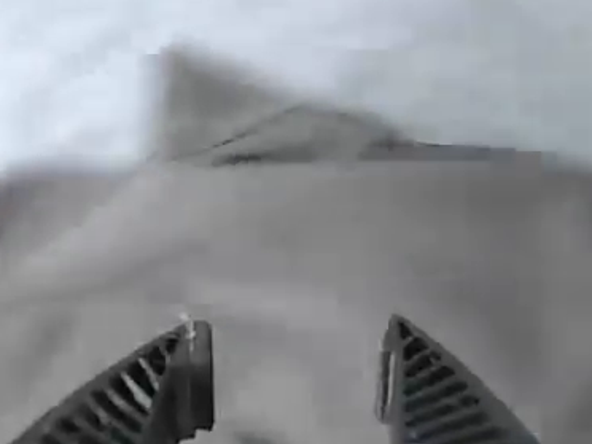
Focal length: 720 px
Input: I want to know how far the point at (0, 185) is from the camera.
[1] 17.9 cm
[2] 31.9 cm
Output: [2]
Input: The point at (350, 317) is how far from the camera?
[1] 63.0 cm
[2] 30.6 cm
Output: [2]
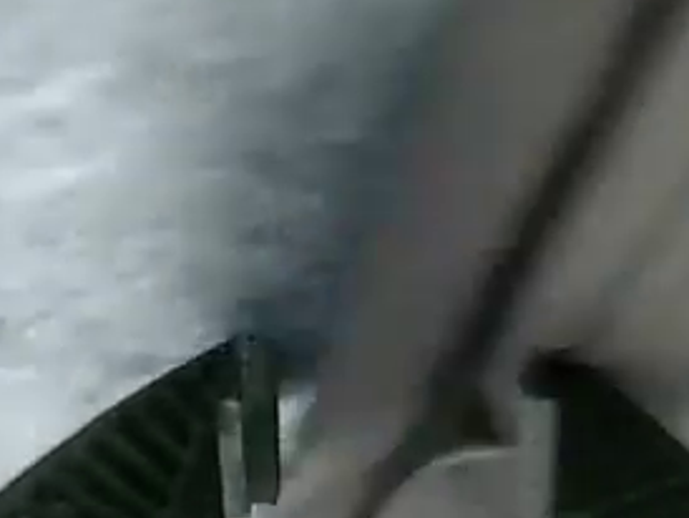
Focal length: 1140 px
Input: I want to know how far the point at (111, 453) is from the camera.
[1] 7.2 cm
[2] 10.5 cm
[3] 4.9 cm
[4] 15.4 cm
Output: [2]
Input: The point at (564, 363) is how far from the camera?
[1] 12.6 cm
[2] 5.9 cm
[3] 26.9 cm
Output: [1]
